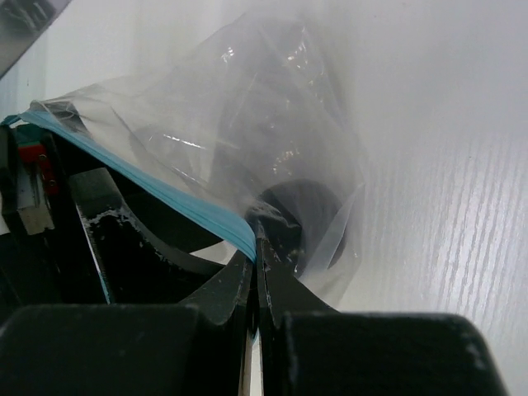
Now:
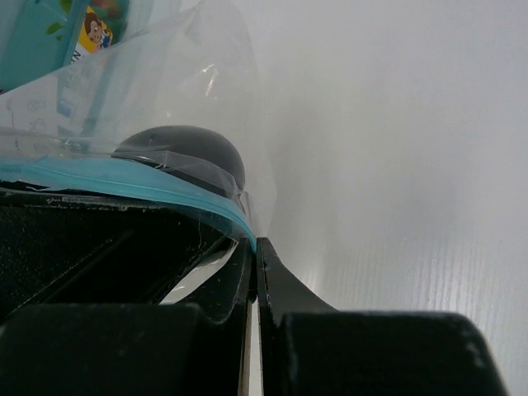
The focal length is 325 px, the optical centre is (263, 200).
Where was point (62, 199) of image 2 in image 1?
moved
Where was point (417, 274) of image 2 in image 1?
[363, 206]
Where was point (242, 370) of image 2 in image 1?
on the gripper
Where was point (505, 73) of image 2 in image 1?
out of view
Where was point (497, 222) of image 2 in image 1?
[466, 128]
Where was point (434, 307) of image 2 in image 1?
[383, 244]
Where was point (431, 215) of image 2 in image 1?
[379, 128]
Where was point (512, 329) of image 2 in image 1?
[479, 265]
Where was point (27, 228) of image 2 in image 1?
moved
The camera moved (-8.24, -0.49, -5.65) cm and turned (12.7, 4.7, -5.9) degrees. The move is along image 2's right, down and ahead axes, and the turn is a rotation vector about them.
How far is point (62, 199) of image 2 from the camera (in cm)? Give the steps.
In image 1: it moved, so can't triangulate
Depth ≈ 9.9 cm
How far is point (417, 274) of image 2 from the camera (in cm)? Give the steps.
In image 1: (363, 206)
Lens distortion: small
Corrected for the turn = (363, 206) rotated by (-12.7, -4.7, 5.9) degrees = (332, 288)
Disparity in x = 332 - 417 = -85 px
Pixels from centre = 332 - 263 = 69 px
Depth = (focal length · move right - pixels from centre · move ahead) / disparity = (325 · (-8.24) - 69 · (-5.65)) / (-85) = (-2678 - (-389.85)) / (-85) = -2288.15 / (-85) = 26.9 cm
